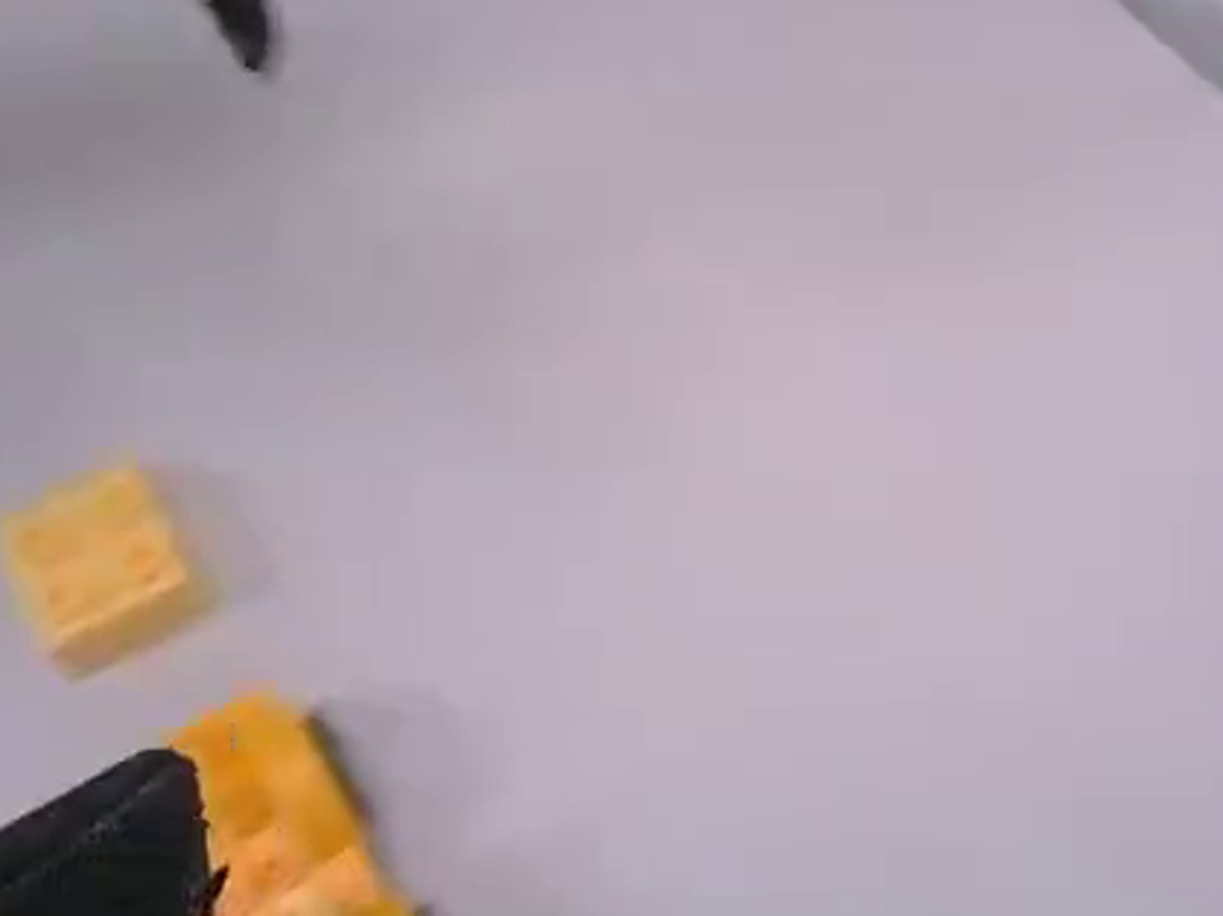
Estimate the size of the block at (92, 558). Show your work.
Physical size ≈ 4.1 cm
Edge pixels: (59, 488), (135, 649)
Size in the image = √((135 − 59)² + (649 − 488)²) = 178 px
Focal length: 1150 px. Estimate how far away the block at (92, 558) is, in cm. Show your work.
Distance from the camera = focal length × physical size ÷ size in the image = 1150 × 4.1 ÷ 178 = 26.5 cm
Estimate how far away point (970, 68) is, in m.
0.433
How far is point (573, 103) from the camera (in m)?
0.389
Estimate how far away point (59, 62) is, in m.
0.366
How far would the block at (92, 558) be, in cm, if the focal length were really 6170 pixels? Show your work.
Distance from the camera = focal length × physical size ÷ size in the image = 6170 × 4.1 ÷ 178 = 142.1 cm
